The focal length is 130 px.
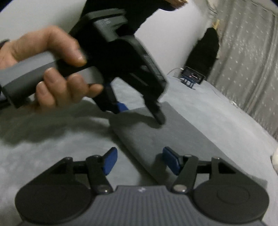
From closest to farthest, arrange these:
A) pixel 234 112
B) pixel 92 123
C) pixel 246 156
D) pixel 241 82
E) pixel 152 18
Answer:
pixel 92 123 → pixel 246 156 → pixel 234 112 → pixel 152 18 → pixel 241 82

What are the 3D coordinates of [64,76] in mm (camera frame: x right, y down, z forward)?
(-74, -41, 102)

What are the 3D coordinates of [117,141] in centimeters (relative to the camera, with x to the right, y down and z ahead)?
(-3.3, 2.9, 17.2)

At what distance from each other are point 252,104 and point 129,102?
2330mm

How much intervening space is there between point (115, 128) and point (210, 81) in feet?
7.880

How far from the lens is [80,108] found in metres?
0.199

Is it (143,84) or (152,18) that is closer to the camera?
(143,84)

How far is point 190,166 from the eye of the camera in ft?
0.261

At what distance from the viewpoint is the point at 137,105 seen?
281 mm

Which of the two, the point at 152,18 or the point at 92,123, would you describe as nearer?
the point at 92,123

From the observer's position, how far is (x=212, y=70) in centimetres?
198.1

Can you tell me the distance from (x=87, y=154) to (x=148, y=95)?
0.099 m

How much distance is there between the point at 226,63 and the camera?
1767mm

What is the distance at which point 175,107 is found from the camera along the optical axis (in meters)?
0.360

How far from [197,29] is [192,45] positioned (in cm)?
34.3

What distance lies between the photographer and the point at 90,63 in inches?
4.91

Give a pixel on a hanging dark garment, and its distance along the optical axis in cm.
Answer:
[206, 50], 165.8 cm

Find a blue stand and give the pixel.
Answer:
(189, 81)

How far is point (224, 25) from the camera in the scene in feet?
5.076
